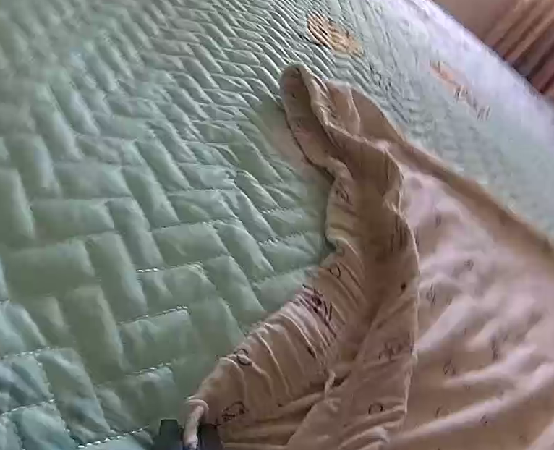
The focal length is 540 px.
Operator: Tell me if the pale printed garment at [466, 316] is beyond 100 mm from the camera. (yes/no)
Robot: Yes
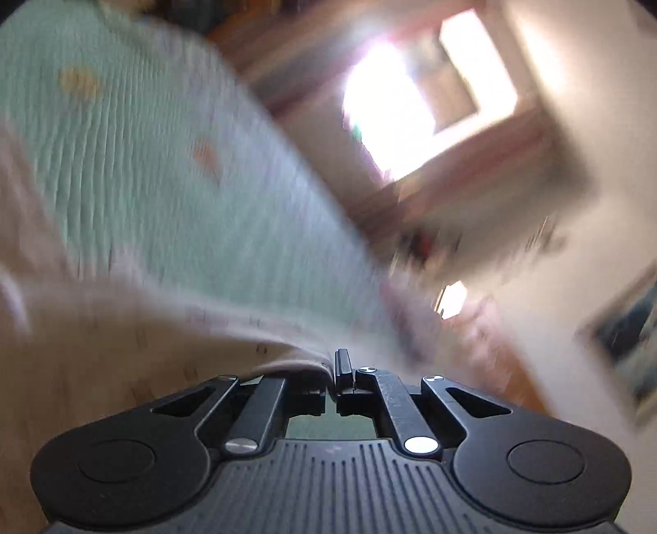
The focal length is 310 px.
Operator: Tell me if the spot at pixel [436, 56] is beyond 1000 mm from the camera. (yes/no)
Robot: Yes
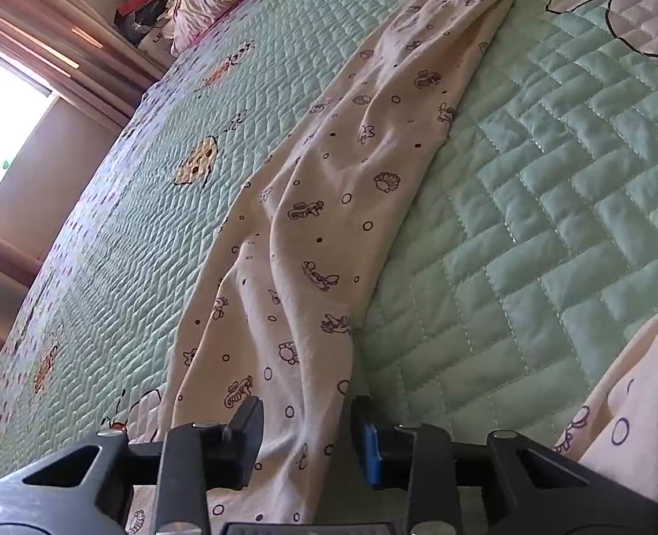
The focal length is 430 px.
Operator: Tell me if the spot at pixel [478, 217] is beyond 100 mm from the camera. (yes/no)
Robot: Yes
